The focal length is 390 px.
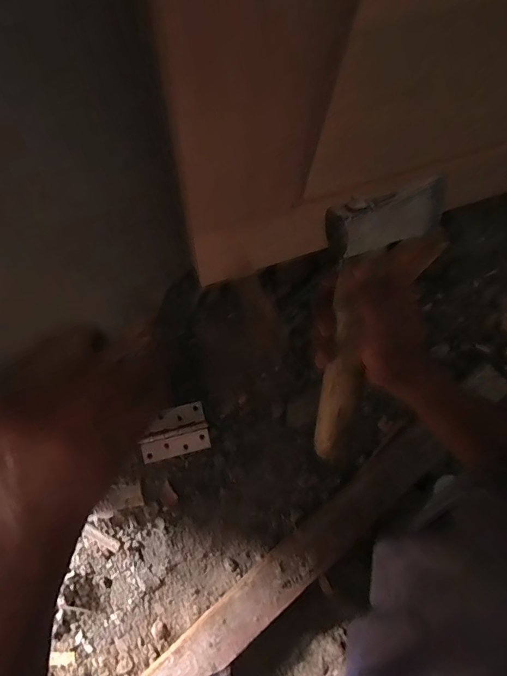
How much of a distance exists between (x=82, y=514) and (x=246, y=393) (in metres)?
0.379

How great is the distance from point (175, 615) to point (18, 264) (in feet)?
1.684

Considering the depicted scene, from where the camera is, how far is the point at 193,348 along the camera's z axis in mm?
608

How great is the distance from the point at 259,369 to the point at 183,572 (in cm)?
31.2

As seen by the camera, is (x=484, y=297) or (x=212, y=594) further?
(x=484, y=297)

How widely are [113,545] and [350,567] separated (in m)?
0.336

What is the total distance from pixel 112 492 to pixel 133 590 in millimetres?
143

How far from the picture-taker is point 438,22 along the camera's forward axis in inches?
28.79

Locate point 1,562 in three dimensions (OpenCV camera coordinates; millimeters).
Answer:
(-137, 123, 214)

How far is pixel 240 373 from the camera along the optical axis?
61.6 centimetres

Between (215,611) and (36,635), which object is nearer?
(36,635)

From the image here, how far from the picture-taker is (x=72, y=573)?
1.823ft

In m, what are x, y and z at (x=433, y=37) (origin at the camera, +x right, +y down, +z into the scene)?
(0.339, -0.564, 0.738)

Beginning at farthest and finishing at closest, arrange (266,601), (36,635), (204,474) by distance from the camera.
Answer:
(204,474)
(266,601)
(36,635)

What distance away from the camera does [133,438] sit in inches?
22.52

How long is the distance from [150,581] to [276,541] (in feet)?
0.611

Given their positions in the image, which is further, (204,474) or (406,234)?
(204,474)

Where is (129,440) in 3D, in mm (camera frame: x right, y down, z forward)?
(-180, 148, 570)

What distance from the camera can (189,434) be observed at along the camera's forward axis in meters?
0.591

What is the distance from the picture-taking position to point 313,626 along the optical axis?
0.539m

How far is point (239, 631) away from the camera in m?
0.505

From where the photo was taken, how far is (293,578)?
1.702 feet

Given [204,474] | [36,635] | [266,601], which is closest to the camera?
[36,635]
